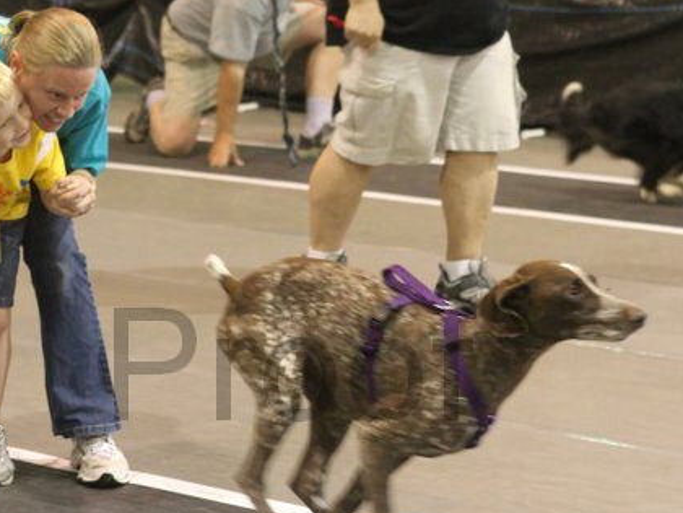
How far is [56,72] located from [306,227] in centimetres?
705

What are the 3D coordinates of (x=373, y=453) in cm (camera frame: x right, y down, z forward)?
(6, 37, 610)

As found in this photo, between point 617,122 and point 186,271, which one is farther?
point 617,122

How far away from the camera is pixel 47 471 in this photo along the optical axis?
769 centimetres

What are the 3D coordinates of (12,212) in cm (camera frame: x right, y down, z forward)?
(-73, -10, 708)

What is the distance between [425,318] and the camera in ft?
20.4

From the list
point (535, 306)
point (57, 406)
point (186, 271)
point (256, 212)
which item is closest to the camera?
point (535, 306)

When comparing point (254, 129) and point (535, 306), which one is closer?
point (535, 306)

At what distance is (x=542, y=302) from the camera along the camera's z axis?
5.91 meters

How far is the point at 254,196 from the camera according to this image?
14.9 meters

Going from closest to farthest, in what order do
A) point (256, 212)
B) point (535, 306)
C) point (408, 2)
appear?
point (535, 306) < point (408, 2) < point (256, 212)

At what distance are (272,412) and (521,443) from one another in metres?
2.12

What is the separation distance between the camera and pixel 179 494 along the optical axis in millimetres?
7436

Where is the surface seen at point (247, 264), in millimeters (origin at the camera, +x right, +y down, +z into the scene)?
(-353, 31, 12105)

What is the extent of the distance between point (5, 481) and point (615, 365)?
2.76m

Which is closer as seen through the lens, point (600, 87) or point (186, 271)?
point (186, 271)

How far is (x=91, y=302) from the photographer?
7.63 metres

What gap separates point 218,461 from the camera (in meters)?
7.93

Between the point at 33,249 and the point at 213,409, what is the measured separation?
146 centimetres

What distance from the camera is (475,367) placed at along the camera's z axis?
238 inches

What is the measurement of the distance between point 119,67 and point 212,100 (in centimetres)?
404

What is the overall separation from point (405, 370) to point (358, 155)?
4188 millimetres

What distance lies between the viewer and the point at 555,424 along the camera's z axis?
8.59m
